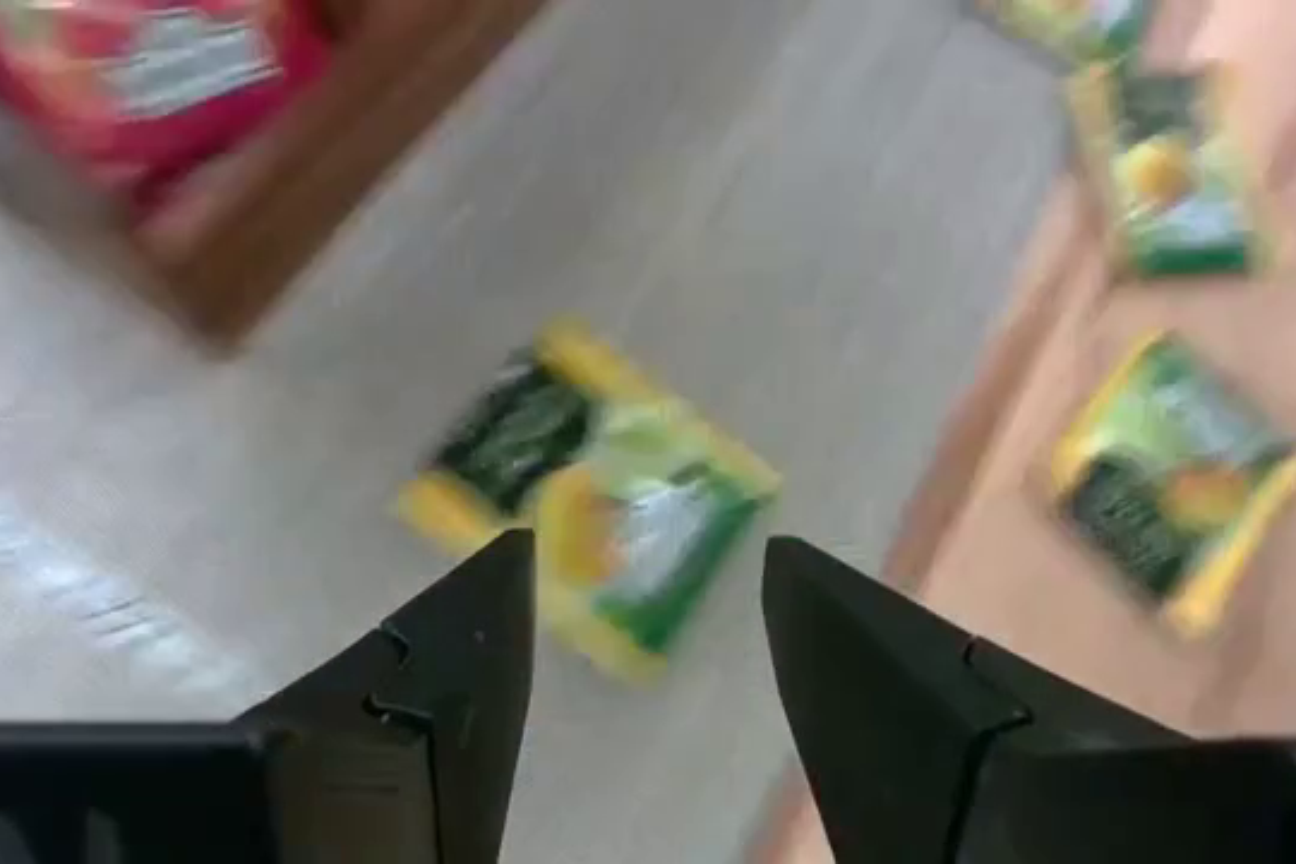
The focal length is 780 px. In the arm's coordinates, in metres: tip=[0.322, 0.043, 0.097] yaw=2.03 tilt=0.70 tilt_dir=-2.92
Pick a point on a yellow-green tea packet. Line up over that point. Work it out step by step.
Yellow-green tea packet: at (1179, 469)
Spot straight below the gripper: (568, 628)
Gap right in the picture ≈ 0.193 m
Gap up in the picture ≈ 0.051 m
Picture right, in the arm's axes = (cos(yaw), sin(yaw)) = (cos(2.03), sin(2.03)) = (-0.443, 0.896)
Picture up, in the arm's axes = (-sin(yaw), cos(yaw)) = (-0.896, -0.443)
Move = gap right * picture right + gap up * picture up = 0.193 * (-0.443, 0.896) + 0.051 * (-0.896, -0.443) = (-0.131, 0.150) m
Goal = tip + move = (0.322, 0.043) + (-0.131, 0.150) = (0.191, 0.193) m
Length of the move = sqrt((-0.131)^2 + 0.150^2) = 0.199 m
Lined up before the move (within 0.02 m)? 0.199 >= 0.02, so no
